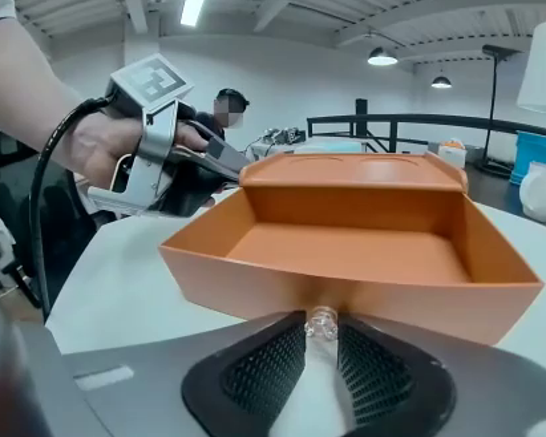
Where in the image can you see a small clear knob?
(322, 323)

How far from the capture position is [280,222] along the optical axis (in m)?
0.250

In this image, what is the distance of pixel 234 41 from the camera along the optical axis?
9.496ft

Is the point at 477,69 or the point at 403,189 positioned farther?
the point at 477,69

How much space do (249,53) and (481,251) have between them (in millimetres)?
4196

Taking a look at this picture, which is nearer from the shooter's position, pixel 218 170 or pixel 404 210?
pixel 404 210

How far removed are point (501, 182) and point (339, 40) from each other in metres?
4.683

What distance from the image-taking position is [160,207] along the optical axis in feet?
0.716

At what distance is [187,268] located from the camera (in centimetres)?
14.1

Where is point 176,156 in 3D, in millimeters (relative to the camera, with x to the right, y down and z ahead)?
(-97, -60, 191)

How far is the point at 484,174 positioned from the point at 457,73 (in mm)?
5650

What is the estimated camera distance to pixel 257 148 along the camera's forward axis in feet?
5.057

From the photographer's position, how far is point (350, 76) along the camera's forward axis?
142.34 inches

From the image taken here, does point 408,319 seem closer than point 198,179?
Yes

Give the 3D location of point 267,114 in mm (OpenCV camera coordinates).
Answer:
(-151, -1894, 3492)

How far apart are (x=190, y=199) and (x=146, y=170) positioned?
0.190 ft

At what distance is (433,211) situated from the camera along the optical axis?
6.43 inches

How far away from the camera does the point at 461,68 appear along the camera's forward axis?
2.773m
